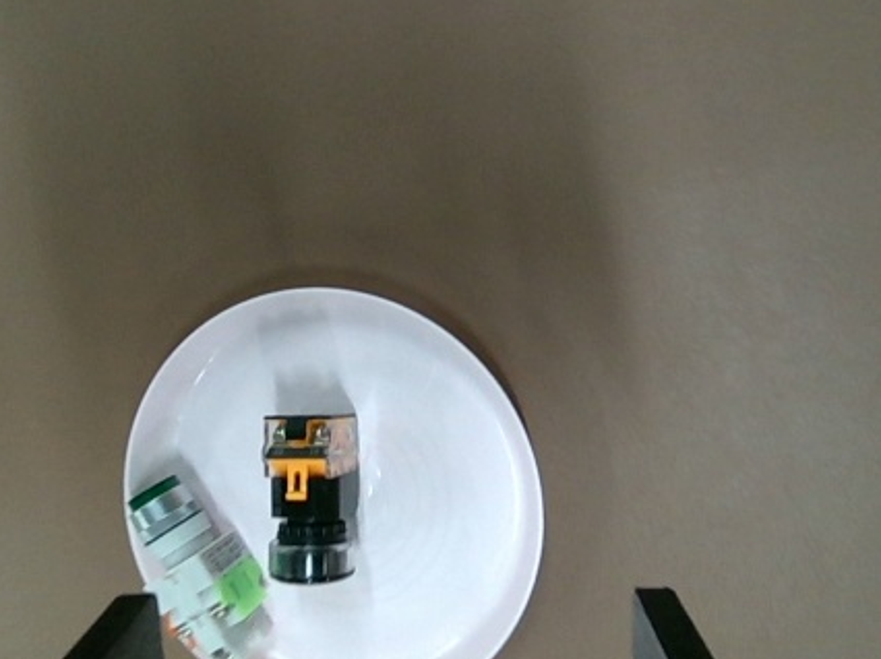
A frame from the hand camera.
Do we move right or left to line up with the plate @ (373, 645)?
I'm going with left.

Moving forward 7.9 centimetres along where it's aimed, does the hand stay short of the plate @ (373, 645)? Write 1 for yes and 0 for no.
1

